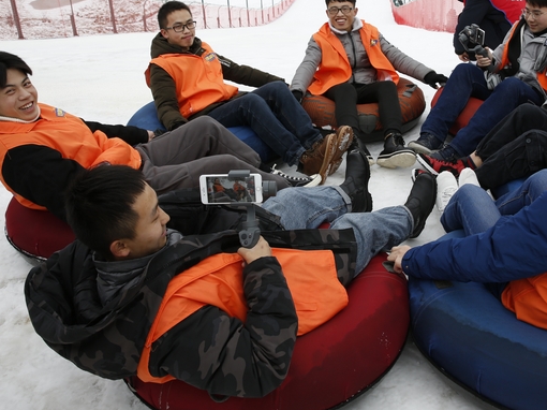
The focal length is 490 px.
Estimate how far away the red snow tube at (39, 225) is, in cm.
222.9
